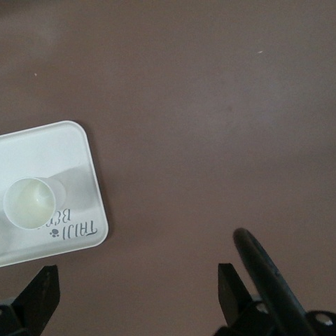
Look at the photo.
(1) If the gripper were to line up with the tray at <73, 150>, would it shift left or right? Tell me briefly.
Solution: Easy: left.
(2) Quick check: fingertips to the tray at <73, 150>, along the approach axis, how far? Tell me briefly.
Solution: Something like 12.2 inches.
